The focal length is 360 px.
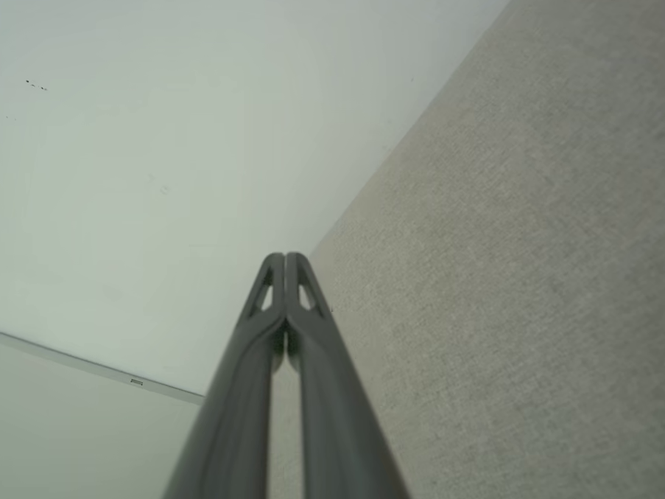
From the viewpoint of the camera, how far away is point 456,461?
0.195 metres

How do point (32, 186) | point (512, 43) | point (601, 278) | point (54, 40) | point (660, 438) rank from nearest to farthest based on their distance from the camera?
1. point (660, 438)
2. point (601, 278)
3. point (512, 43)
4. point (54, 40)
5. point (32, 186)

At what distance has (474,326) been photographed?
216 millimetres

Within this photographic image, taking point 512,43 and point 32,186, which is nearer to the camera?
point 512,43

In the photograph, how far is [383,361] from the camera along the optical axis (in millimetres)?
270

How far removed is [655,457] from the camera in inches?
5.34

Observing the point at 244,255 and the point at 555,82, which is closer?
the point at 555,82

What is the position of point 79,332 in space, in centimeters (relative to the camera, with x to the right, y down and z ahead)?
(-70.9, 23.3, 92.0)

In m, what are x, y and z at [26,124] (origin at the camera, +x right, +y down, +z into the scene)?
(-0.550, -0.227, 0.563)

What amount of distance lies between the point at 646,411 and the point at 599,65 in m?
0.182

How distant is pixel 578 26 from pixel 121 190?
0.693 metres

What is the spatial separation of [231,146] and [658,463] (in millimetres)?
595

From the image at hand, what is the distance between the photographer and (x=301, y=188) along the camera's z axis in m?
0.648

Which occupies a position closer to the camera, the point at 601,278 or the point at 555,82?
the point at 601,278

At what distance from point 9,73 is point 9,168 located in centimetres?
18.6

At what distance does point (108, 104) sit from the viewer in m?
0.543

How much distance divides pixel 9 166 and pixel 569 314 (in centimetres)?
86.0

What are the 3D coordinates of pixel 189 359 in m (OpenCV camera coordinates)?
(-0.406, 0.312, 0.982)

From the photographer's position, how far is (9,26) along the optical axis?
1.527ft

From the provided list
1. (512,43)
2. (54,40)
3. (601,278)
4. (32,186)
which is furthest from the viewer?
(32,186)

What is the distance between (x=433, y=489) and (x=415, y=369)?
0.066 m

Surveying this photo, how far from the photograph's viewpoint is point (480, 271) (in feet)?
0.747

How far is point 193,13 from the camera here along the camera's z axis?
46.9cm
